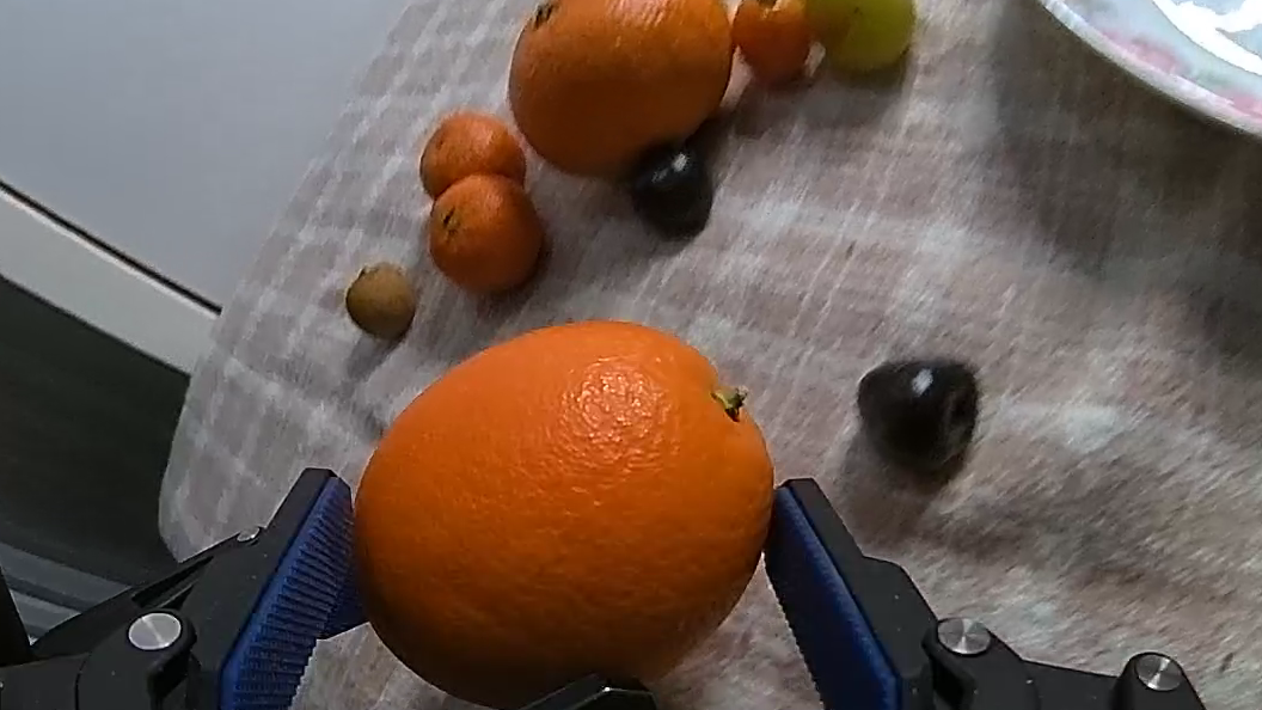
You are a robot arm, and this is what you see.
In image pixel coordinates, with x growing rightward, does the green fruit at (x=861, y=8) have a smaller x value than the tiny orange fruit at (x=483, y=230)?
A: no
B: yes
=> A
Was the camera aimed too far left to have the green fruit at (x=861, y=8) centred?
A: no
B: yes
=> B
